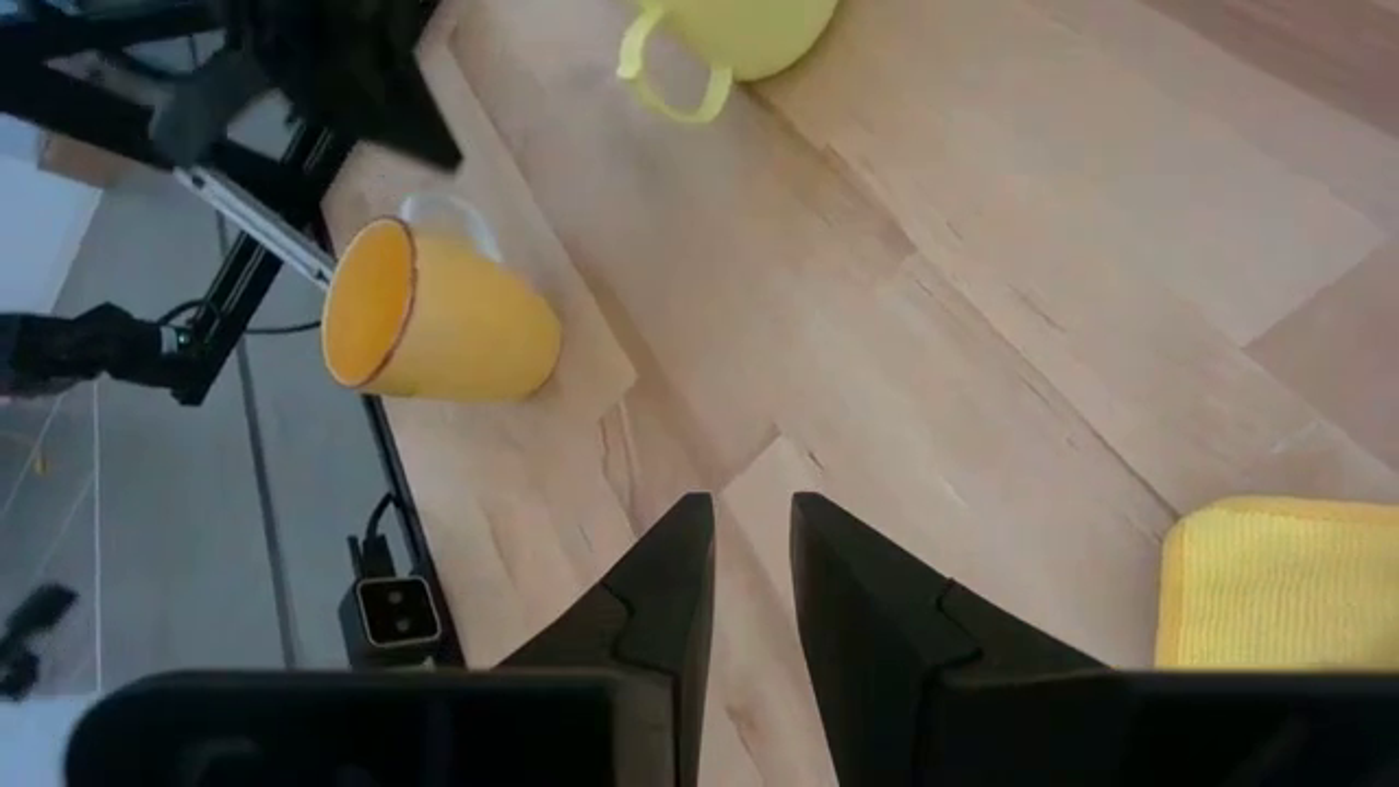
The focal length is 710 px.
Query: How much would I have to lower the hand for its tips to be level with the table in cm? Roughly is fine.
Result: approx. 18 cm
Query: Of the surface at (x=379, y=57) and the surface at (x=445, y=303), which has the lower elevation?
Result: the surface at (x=445, y=303)
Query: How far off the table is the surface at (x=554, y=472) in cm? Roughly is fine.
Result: approx. 0 cm
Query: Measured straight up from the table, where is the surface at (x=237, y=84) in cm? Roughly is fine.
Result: approx. 18 cm
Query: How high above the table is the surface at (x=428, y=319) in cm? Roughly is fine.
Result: approx. 9 cm
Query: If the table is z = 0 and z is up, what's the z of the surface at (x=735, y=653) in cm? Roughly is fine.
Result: approx. 0 cm
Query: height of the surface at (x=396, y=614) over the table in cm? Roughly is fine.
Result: approx. 4 cm
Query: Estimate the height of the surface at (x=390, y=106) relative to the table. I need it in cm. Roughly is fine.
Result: approx. 11 cm
